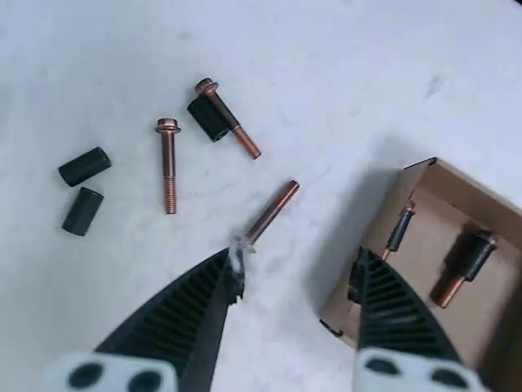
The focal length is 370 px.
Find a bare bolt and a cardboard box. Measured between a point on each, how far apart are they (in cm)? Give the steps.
Bare bolt: at (271, 211), depth ≈ 29.0 cm
Cardboard box: at (466, 178), depth ≈ 26.9 cm
Gap across the image ≈ 14.4 cm
Depth gap = 29.0 - 26.9 = 2.1 cm
Straight-line distance = √(gap across the image² + depth gap²) = √(14.4² + 2.1²) = 14.6 cm
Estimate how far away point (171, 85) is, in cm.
30.3
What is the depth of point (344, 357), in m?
0.294
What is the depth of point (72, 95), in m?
0.293
